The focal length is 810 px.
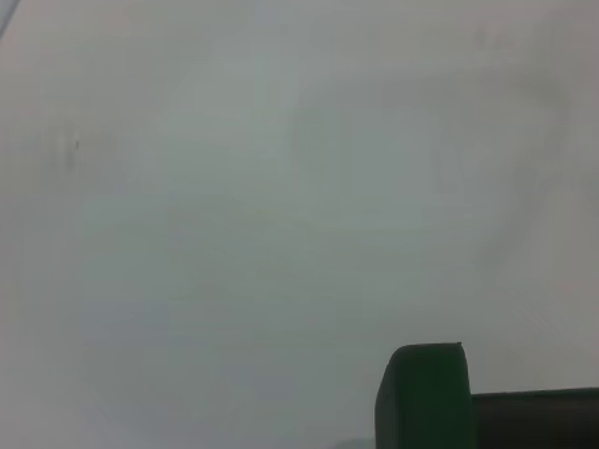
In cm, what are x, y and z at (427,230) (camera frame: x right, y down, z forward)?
(5.2, 0.3, 34.0)

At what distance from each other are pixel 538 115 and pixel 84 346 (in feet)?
0.713

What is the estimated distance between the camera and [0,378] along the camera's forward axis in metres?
0.359

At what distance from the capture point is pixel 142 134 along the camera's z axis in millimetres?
393

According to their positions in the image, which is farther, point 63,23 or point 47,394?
point 63,23

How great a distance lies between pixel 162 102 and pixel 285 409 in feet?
0.539

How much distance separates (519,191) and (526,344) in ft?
0.208

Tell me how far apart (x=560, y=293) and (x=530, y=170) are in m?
0.053

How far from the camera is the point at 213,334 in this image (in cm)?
34.4

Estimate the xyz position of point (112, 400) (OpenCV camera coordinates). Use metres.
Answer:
(-0.080, 0.076, 0.342)

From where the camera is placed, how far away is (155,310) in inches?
13.95

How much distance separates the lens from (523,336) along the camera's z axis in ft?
1.033

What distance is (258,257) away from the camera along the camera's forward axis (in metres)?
0.353

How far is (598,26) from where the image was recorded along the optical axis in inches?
14.14

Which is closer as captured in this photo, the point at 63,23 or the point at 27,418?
the point at 27,418

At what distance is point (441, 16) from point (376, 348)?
0.154 metres

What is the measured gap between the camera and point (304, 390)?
325mm

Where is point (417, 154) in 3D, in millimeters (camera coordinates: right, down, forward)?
(50, -30, 354)

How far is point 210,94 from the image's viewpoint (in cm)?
39.0

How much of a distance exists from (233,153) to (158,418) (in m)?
0.125
